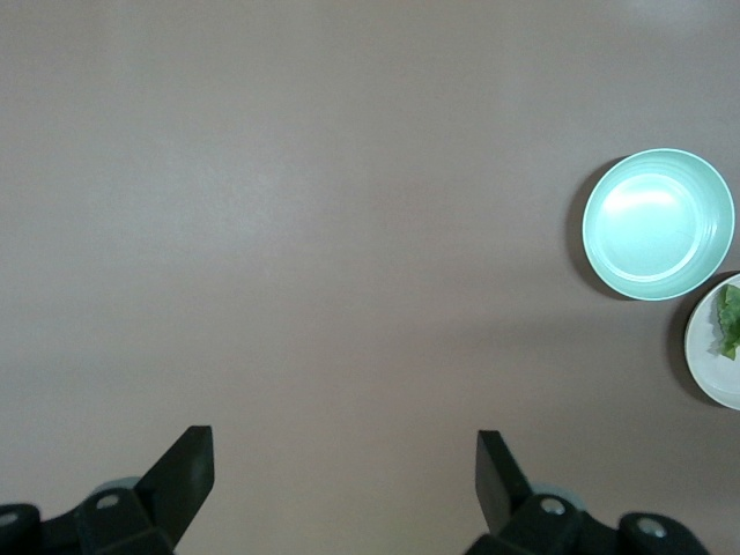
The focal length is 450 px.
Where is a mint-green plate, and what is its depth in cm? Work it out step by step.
Position in the image: (659, 219)
Edges: (658, 149), (658, 300)
Apparent span = 300 - 149 = 151 px
Actual span ~ 19.8 cm
Depth = focal length * actual span / apparent span = 450 * 19.8 / 151 = 59.0 cm
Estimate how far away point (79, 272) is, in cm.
63.0
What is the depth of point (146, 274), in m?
0.63
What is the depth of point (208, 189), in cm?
61.3
